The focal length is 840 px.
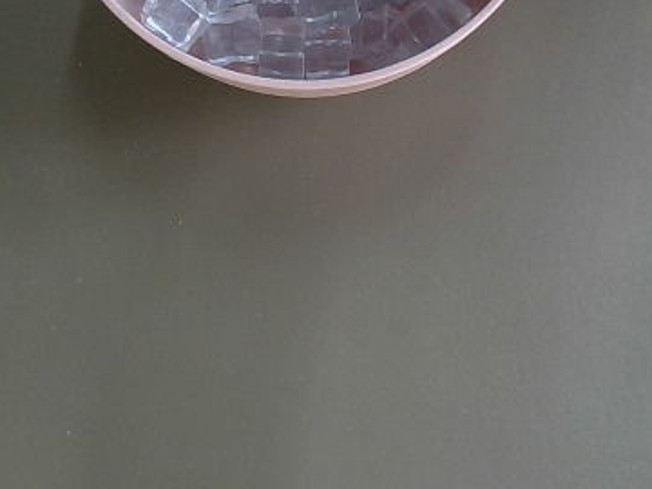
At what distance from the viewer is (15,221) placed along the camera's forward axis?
0.401 metres

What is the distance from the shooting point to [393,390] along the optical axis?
1.282ft

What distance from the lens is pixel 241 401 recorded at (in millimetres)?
391

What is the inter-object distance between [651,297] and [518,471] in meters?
0.102

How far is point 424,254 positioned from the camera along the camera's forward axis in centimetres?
39.8

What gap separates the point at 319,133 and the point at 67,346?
155 millimetres

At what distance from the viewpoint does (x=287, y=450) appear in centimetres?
38.9

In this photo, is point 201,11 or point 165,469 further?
point 165,469

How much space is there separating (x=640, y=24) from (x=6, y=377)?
1.144 feet

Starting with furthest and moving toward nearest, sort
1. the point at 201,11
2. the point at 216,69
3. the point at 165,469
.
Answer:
the point at 165,469 > the point at 201,11 > the point at 216,69

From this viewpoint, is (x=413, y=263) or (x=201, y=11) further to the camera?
(x=413, y=263)

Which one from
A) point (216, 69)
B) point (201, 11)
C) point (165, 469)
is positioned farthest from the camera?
point (165, 469)

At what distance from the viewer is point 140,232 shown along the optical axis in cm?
40.0

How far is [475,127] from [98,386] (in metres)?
0.216

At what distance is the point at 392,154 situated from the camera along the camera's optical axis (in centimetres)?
40.3

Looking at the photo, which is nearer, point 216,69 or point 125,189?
point 216,69

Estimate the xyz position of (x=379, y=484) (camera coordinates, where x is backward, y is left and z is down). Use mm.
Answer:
(-387, -24, 109)

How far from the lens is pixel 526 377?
39.1 cm

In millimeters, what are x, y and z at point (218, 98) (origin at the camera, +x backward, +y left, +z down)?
(-407, 53, -71)

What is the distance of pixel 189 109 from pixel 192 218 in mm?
54

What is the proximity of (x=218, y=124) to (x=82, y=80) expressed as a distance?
71 millimetres

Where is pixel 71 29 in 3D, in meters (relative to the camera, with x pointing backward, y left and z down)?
(-0.411, 0.126, -0.107)

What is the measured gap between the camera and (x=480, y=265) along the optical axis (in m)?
0.397
